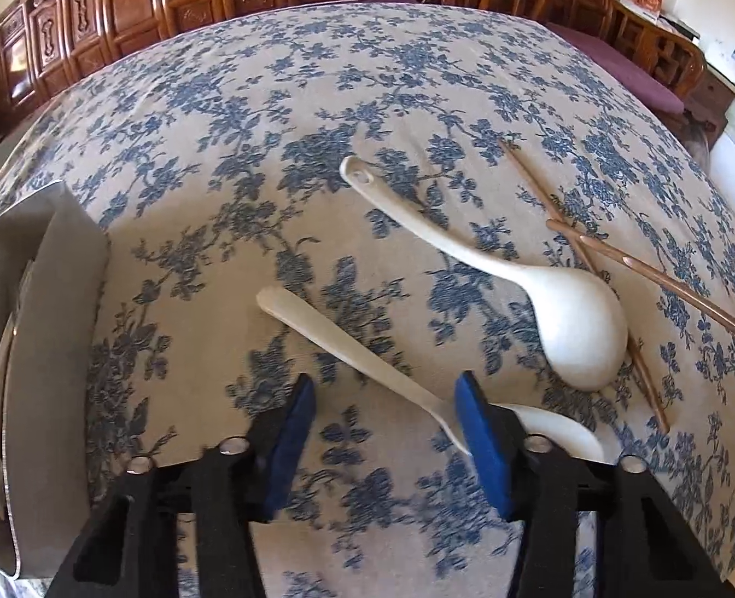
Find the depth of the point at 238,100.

~23.3 centimeters

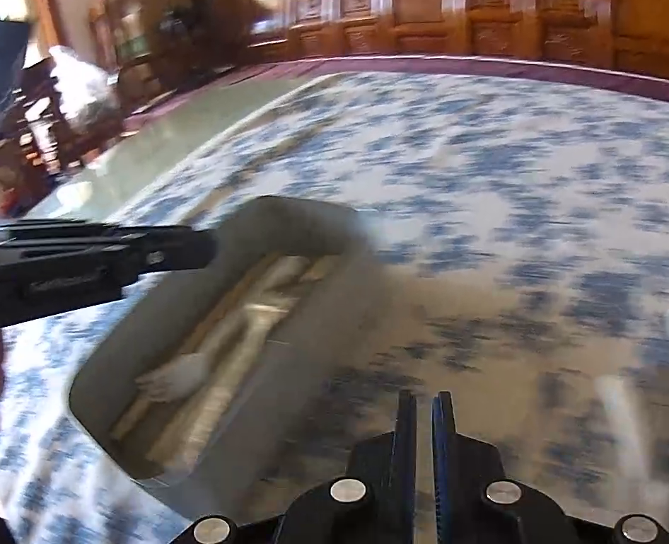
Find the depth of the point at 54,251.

~13.1 centimeters

